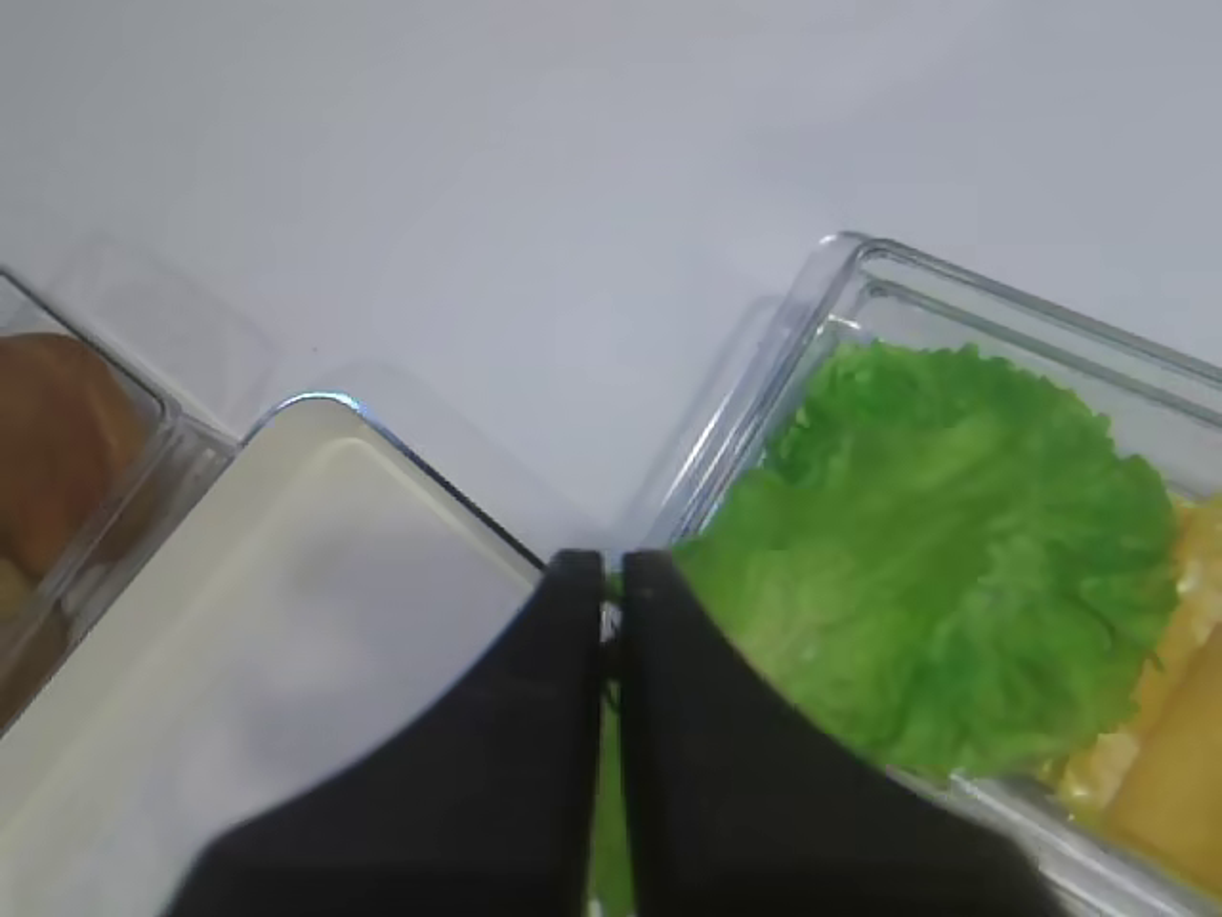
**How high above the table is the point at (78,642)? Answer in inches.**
0.9

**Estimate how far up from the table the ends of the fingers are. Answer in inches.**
7.5

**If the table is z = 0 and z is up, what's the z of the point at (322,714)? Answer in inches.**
0.0

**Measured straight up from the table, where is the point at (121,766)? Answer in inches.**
0.0

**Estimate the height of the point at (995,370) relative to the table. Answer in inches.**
2.0

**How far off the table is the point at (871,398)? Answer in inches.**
2.1

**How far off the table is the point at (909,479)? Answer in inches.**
1.7

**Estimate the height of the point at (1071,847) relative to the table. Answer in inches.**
0.7

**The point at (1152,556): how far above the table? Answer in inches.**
1.6

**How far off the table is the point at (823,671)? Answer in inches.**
1.8

